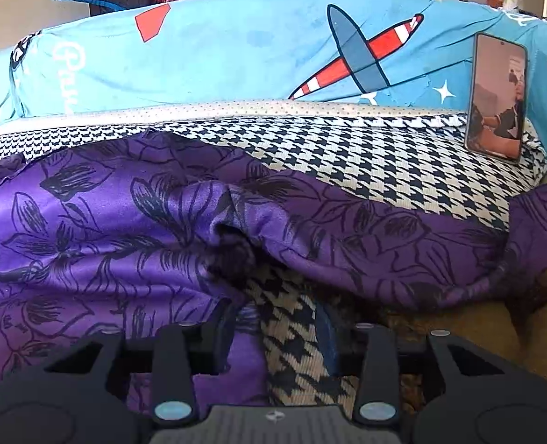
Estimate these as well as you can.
**Question:** Locate a houndstooth cover and estimate the distance from the camera (inches).
**Answer:** <365, 164>, 13.0 inches

**Question:** Locate a blue sheet with one point.
**Answer:** <225, 47>

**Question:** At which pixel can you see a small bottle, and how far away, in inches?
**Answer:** I can't tell, because I don't see any small bottle.

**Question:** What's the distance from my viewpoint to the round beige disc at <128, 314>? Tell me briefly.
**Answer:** There isn't a round beige disc in this view.

